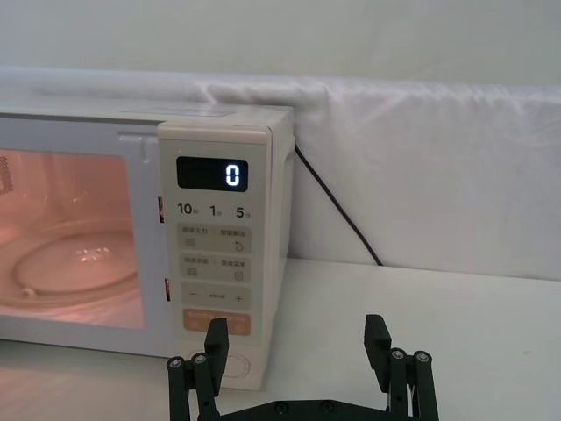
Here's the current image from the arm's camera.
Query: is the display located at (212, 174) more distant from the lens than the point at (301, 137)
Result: No
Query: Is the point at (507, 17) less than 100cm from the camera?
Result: Yes
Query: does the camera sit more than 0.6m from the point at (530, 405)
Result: No
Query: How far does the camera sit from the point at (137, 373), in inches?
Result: Approximately 14.1in
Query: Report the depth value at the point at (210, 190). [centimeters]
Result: Approximately 26.0cm
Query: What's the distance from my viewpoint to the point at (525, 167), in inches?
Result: Approximately 20.4in
